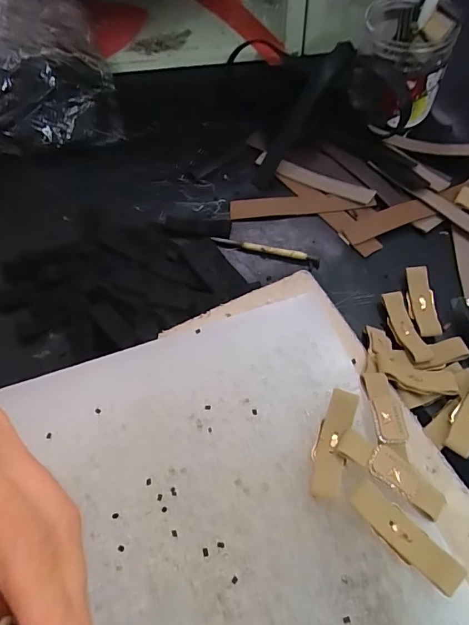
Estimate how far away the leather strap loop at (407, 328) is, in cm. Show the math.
Edges: (386, 293), (423, 363)
Actual size parallel to the image plane ~ 5.9 cm
Apparent size = sqrt((423 - 386)**2 + (363 - 293)**2) = 79 px
Focal length ~ 430 px
Depth = focal length * actual size / apparent size = 430 * 5.9 / 79 = 32.1 cm
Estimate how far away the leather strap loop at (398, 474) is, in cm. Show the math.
Edges: (342, 434), (443, 506)
Actual size parallel to the image plane ~ 6.5 cm
Apparent size = sqrt((443 - 342)**2 + (506 - 434)**2) = 124 px
Depth = focal length * actual size / apparent size = 430 * 6.5 / 124 = 22.5 cm
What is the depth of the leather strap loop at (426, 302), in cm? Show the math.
Edges: (412, 267), (430, 337)
Actual size parallel to the image plane ~ 5.6 cm
Apparent size = sqrt((430 - 412)**2 + (337 - 267)**2) = 72 px
Depth = focal length * actual size / apparent size = 430 * 5.6 / 72 = 33.4 cm
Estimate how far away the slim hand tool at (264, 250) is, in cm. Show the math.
Edges: (212, 240), (316, 258)
Actual size parallel to the image plane ~ 9.0 cm
Apparent size = sqrt((316 - 212)**2 + (258 - 240)**2) = 106 px
Depth = focal length * actual size / apparent size = 430 * 9.0 / 106 = 36.5 cm
